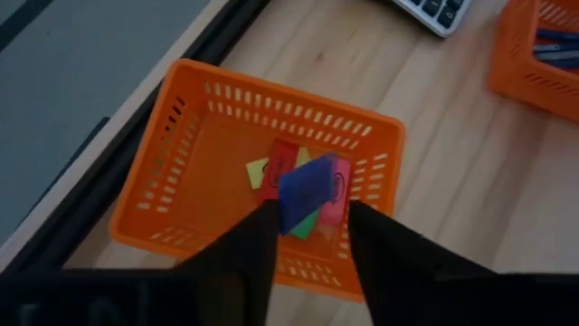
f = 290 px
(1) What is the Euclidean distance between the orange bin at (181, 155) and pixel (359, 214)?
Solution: 15.3 cm
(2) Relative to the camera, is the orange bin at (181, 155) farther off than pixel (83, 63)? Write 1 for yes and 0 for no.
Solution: 0
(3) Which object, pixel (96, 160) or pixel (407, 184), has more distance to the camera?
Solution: pixel (407, 184)
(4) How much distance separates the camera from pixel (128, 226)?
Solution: 16.2 cm
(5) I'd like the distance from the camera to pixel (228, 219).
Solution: 21.3 cm
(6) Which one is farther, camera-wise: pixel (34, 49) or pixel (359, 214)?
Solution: pixel (34, 49)
